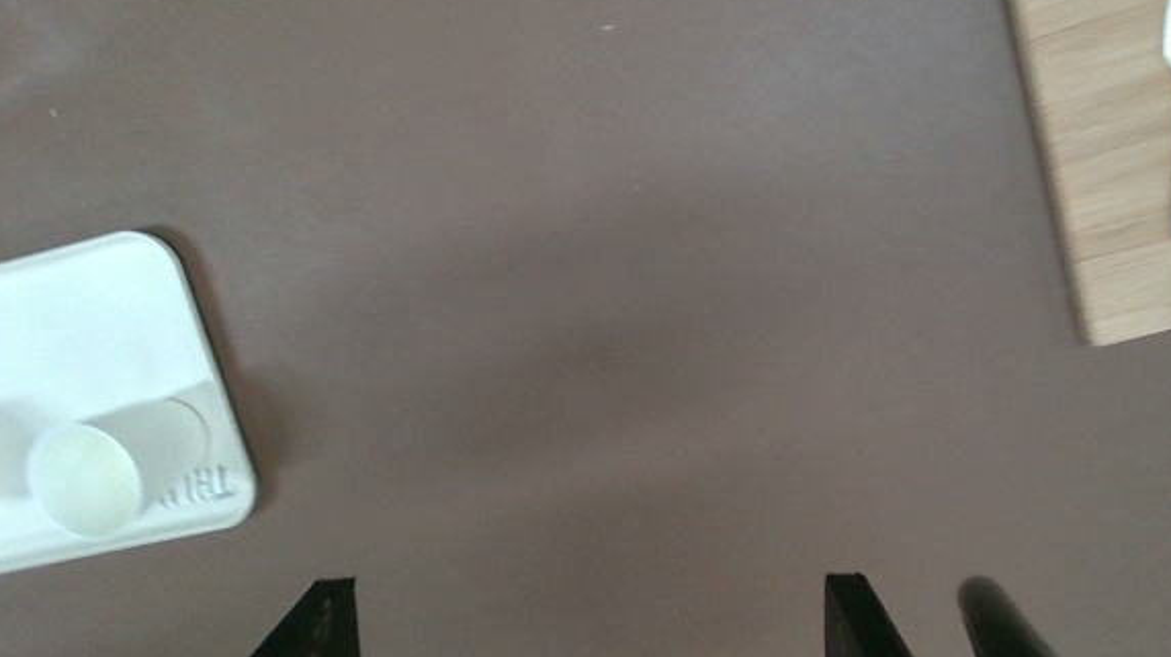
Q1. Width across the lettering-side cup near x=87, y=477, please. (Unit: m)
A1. Approximately 0.068 m.

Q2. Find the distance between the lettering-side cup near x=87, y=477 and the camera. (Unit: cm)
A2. I'd estimate 49.3 cm.

